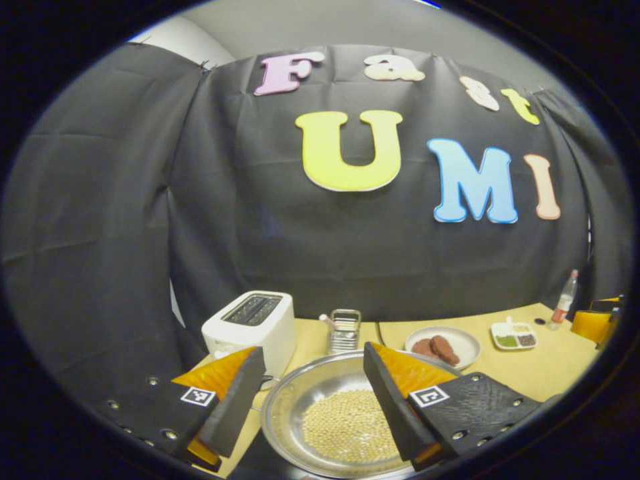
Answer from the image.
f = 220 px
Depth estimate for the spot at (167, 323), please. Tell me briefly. I'd estimate 59.7 cm.
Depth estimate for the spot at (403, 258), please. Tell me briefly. I'd estimate 62.7 cm.
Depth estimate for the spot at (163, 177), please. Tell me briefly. I'd estimate 61.6 cm.
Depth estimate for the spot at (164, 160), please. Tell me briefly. I'd estimate 60.7 cm.
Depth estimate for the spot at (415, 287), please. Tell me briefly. I'd estimate 63.1 cm.
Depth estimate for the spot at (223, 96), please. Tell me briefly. I'd estimate 66.1 cm.
